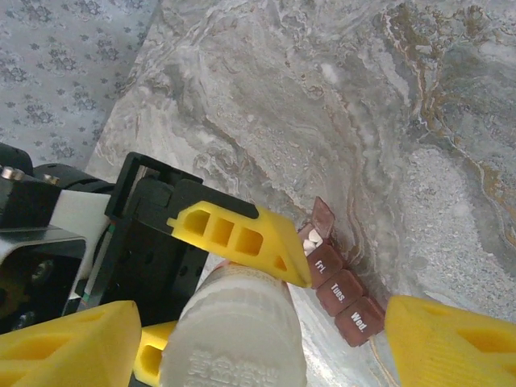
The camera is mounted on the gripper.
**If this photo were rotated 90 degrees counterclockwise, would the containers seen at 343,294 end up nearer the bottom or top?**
Top.

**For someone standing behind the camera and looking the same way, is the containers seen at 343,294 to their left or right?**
Right.

